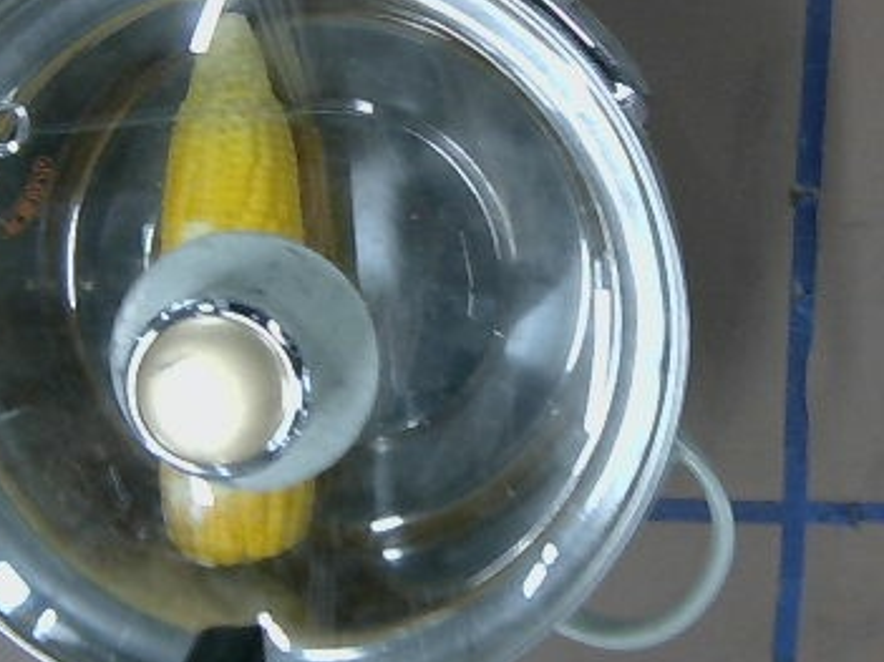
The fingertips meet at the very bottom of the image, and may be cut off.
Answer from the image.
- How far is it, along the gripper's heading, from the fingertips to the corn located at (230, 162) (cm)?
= 22
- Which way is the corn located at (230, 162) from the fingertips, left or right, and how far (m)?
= left: 0.11
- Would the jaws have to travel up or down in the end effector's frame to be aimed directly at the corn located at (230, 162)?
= up
